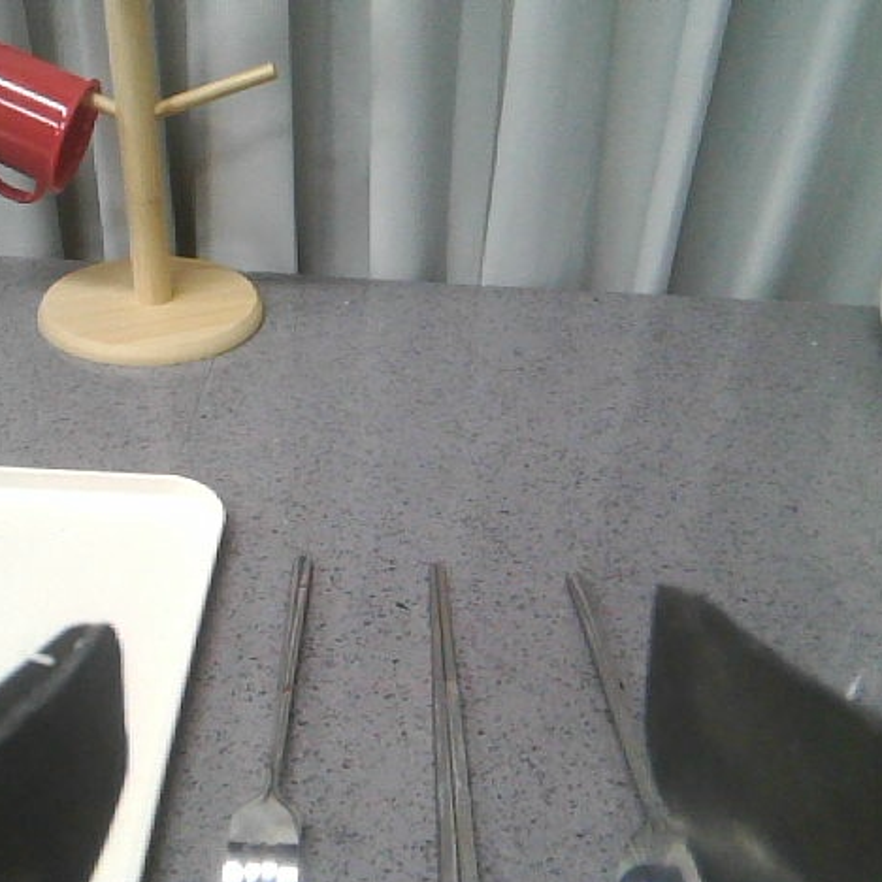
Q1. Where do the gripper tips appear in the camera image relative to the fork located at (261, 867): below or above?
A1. Above

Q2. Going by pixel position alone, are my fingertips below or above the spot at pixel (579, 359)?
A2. Below

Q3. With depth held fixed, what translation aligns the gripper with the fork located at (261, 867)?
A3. Left: 0.043 metres, down: 0.179 metres

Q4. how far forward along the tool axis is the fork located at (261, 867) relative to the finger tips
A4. About 0.146 metres

